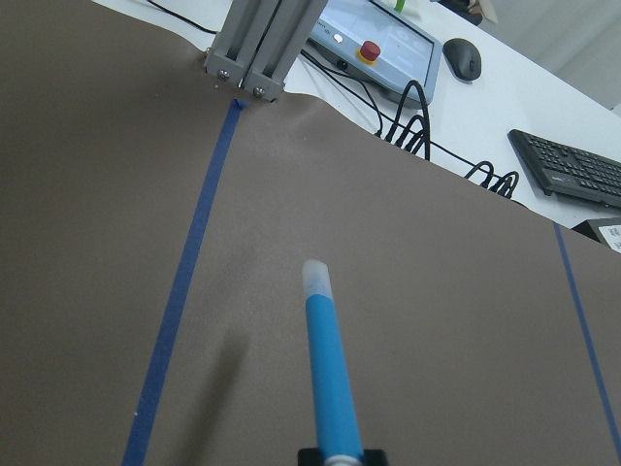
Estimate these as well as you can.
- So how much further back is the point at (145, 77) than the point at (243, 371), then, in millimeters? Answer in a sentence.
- Subtracting the depth of the point at (243, 371) from that of the point at (145, 77) gives 84mm.
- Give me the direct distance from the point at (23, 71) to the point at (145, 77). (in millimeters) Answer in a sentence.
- Taking depth into account, the point at (23, 71) and the point at (145, 77) are 83mm apart.
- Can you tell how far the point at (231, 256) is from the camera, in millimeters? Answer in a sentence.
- The camera depth at the point at (231, 256) is 308mm.
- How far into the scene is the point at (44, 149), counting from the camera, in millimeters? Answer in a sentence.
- The point at (44, 149) lies at roughly 285mm from the camera.
